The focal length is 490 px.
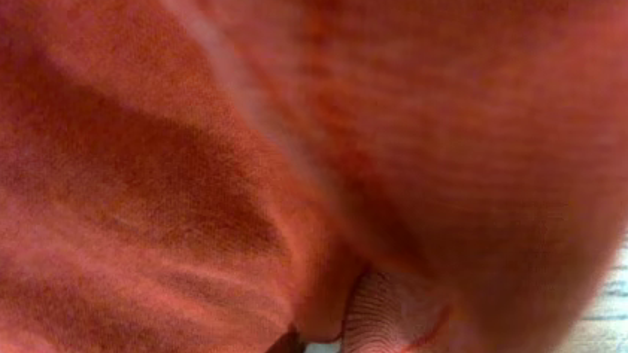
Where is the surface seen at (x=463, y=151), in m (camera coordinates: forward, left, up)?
(0.111, -0.035, 0.006)

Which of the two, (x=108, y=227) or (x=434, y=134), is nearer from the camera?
(x=434, y=134)

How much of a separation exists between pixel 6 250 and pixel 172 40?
8.3 cm

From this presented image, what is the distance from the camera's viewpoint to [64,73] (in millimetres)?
124

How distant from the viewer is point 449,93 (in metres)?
0.106

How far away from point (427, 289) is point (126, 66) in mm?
93

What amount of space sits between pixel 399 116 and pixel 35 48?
8.7cm

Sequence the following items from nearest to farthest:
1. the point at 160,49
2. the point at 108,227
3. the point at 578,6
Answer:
the point at 578,6 → the point at 160,49 → the point at 108,227

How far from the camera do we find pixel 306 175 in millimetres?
123

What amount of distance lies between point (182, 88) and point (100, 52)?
20 millimetres

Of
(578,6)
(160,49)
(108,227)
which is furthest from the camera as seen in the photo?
(108,227)

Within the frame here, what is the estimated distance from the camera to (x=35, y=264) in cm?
15.0

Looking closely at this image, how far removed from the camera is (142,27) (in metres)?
0.115

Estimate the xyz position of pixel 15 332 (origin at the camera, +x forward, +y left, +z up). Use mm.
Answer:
(159, 91, -48)

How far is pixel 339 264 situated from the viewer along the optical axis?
12.8 centimetres

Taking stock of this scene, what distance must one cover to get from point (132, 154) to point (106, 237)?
0.088ft

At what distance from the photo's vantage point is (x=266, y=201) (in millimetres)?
128

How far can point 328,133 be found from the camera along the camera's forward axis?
0.117 m

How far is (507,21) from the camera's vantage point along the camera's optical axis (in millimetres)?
97

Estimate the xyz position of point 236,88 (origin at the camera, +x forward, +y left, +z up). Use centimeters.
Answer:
(11.7, 1.8, 2.1)

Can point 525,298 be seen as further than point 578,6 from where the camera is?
Yes

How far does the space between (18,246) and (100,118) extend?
0.050 meters
